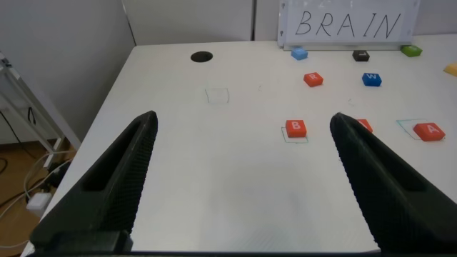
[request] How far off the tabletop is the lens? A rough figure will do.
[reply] The lens's height over the tabletop is 0.30 m.
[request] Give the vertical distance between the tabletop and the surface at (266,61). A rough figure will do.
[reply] The surface at (266,61) is 0.00 m above the tabletop.
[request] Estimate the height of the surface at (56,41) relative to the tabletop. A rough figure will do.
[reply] Measured up from the tabletop, the surface at (56,41) is at 0.11 m.
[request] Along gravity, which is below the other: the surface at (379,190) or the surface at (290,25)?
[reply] The one that's lower is the surface at (290,25).
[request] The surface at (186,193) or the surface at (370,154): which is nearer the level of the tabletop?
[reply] Of the surface at (186,193) and the surface at (370,154), the surface at (186,193) is lower.
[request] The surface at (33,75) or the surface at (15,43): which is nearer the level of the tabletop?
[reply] Of the surface at (33,75) and the surface at (15,43), the surface at (33,75) is lower.
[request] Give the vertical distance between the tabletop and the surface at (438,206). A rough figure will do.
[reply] Measured up from the tabletop, the surface at (438,206) is at 0.23 m.
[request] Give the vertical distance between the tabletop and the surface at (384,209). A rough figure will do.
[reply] The surface at (384,209) is 0.22 m above the tabletop.
